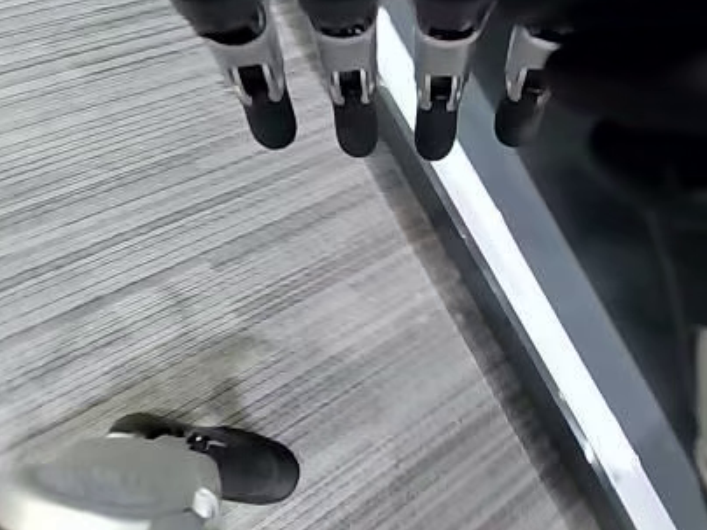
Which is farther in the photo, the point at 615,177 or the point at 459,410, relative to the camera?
the point at 459,410

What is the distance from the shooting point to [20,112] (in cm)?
62.5

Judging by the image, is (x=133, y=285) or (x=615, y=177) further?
(x=133, y=285)

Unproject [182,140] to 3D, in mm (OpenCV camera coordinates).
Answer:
(-189, -140, 654)

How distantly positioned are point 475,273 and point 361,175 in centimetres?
19.5

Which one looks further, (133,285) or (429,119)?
(133,285)

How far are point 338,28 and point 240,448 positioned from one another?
499mm

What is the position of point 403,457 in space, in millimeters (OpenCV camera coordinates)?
(59, 224, 631)

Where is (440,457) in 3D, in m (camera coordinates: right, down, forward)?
(0.104, 0.230, 0.640)

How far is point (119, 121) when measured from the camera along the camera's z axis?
2.114ft

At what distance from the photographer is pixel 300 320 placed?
25.08 inches

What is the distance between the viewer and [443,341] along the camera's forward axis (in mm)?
673

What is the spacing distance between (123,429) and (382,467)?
0.880ft

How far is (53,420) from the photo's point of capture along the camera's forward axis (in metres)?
0.566

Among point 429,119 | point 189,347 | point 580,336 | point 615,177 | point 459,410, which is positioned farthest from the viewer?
point 459,410

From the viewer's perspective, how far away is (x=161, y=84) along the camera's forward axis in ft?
2.178

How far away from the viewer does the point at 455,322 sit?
682 mm

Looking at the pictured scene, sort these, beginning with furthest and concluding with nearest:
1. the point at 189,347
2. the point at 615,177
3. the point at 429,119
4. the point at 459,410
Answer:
the point at 459,410, the point at 189,347, the point at 429,119, the point at 615,177

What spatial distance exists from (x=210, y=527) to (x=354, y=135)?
246 millimetres

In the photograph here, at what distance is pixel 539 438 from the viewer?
0.676m

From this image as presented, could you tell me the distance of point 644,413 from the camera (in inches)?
21.51

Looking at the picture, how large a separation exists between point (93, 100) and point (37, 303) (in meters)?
0.226

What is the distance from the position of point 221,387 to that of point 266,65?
0.506 metres
